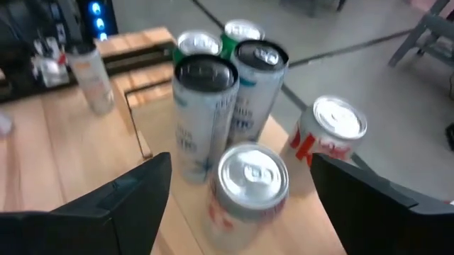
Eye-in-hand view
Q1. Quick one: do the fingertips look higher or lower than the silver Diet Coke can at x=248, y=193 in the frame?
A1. higher

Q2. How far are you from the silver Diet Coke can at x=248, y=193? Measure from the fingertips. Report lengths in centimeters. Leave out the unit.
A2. 6.3

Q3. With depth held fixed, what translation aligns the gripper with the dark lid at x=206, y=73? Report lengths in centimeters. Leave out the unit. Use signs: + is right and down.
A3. [-2.7, -2.9]

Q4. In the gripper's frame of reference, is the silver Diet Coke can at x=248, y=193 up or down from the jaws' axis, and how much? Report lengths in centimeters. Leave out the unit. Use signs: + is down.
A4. +4.7

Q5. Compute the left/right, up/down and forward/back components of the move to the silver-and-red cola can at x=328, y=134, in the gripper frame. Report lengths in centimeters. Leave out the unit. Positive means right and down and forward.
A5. [+8.6, +2.7, +10.3]

